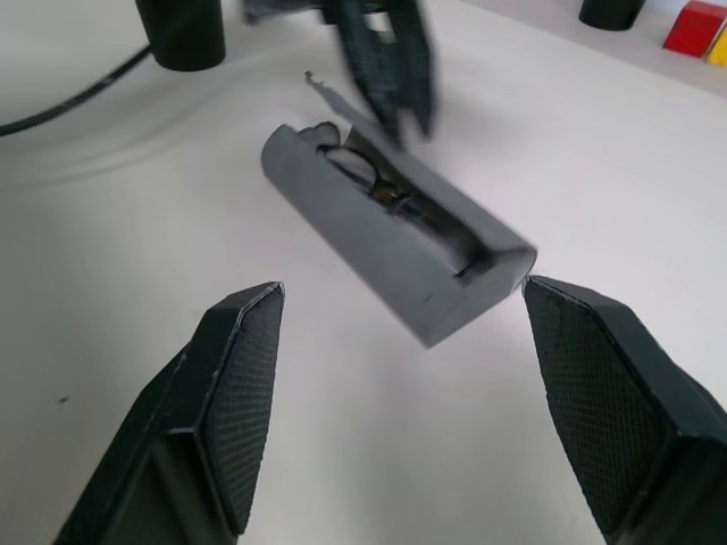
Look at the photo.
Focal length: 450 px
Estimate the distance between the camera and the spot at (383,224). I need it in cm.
About 22.0 centimeters from the camera.
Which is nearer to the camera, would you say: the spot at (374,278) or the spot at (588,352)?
The spot at (588,352).
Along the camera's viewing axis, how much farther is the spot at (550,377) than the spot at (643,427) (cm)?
About 2.9 centimeters further away.
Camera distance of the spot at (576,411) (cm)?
Approximately 7.8 centimeters.
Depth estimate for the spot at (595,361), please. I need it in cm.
Looks like 7.2 centimeters.
